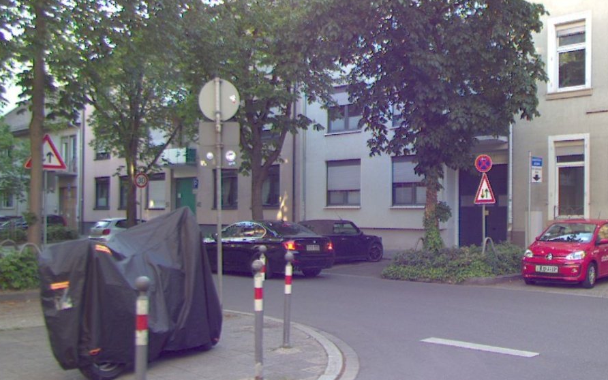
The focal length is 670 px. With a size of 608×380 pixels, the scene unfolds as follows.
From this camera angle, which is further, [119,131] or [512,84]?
[119,131]

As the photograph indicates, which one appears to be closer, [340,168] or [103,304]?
[103,304]

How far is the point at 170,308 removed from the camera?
700 cm

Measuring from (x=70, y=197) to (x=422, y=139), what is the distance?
3625cm

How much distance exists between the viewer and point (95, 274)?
6.10m

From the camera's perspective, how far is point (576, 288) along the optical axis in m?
13.3

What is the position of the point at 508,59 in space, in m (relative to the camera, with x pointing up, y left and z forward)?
(3.07, -4.99, 15.93)

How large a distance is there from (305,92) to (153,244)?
18273 mm

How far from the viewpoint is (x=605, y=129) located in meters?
19.4

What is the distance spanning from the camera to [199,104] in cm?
1020

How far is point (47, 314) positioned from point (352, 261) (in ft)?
49.1

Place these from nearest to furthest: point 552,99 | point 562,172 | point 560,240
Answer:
point 560,240 → point 552,99 → point 562,172

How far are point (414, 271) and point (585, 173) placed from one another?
7330 mm

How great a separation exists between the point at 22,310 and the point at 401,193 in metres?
16.7

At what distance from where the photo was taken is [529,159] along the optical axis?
1857 centimetres

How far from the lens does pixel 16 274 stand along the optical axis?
13538mm

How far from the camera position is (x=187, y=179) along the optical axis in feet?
122

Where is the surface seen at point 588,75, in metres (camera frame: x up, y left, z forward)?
(3.46, -8.82, 19.92)

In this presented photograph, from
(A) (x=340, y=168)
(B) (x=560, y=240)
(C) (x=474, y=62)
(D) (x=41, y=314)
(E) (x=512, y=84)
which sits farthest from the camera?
(A) (x=340, y=168)

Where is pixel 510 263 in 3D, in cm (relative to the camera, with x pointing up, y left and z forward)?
(-181, -532, 1670)

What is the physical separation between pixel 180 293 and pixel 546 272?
9.74m

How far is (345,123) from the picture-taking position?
28082 mm

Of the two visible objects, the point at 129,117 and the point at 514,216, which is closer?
the point at 514,216
